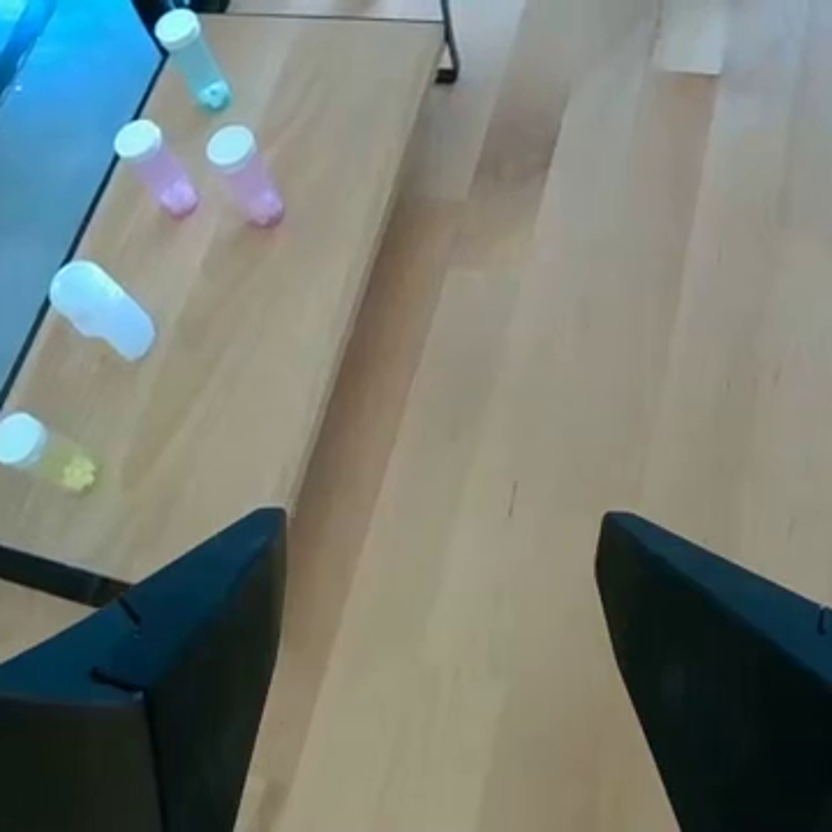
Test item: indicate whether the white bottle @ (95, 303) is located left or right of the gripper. Left.
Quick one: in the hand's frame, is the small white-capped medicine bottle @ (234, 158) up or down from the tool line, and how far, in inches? 2.1 in up.
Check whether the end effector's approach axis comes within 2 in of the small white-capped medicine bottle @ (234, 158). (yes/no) No.
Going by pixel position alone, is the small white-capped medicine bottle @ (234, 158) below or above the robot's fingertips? Above.
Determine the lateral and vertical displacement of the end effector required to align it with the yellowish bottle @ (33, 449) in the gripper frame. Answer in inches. 7.1 in to the left, 3.2 in down.
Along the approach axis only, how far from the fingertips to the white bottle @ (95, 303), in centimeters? 29.8 cm.
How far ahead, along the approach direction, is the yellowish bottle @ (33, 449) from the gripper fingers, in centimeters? 24.3 cm.
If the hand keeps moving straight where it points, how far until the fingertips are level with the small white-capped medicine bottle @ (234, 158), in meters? 0.325 m.
